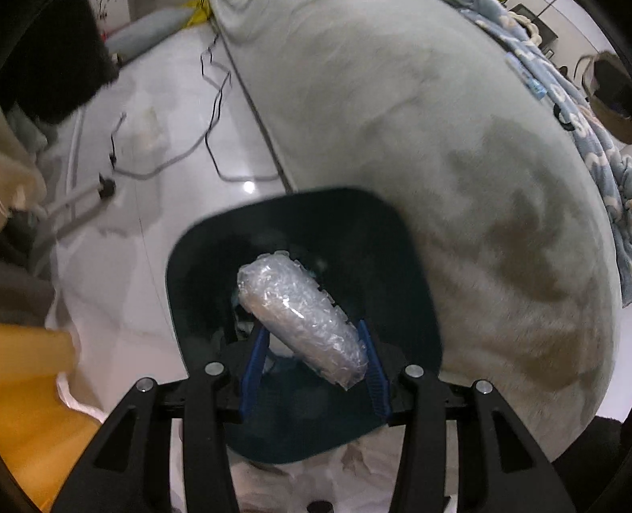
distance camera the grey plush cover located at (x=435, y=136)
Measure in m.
0.154 m

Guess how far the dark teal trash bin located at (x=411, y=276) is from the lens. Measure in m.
0.224 m

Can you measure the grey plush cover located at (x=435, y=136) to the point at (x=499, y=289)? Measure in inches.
4.9 in

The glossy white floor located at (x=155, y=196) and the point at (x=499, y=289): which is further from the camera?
The glossy white floor located at (x=155, y=196)

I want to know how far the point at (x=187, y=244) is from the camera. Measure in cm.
18.2 cm

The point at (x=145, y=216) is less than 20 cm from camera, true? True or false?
False

